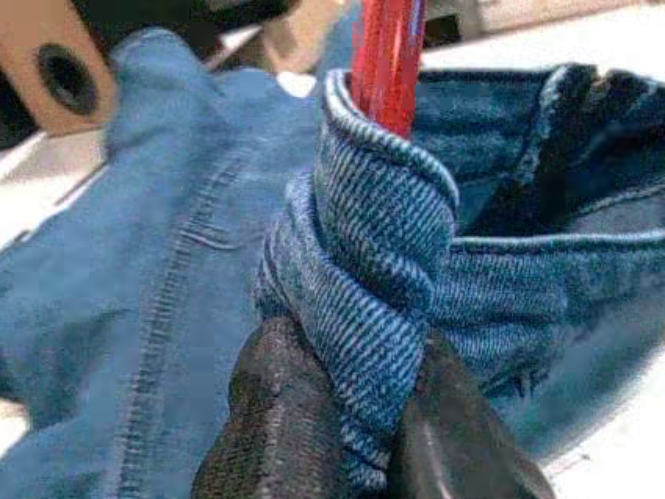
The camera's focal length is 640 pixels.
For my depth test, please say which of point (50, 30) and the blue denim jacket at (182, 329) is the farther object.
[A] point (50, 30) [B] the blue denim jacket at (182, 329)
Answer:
[A] point (50, 30)
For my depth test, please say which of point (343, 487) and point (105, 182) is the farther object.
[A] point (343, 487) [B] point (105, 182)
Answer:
[B] point (105, 182)
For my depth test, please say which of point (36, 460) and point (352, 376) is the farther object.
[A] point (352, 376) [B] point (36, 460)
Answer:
[B] point (36, 460)
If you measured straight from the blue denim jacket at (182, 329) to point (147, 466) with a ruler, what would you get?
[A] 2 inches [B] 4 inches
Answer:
[A] 2 inches
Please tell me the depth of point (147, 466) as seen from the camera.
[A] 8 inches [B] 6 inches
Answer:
[A] 8 inches
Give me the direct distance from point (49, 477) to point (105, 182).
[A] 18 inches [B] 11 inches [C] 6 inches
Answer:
[C] 6 inches
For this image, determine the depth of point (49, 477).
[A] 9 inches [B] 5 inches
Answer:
[A] 9 inches
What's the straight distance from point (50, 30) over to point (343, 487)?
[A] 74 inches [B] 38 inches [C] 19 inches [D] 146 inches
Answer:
[B] 38 inches
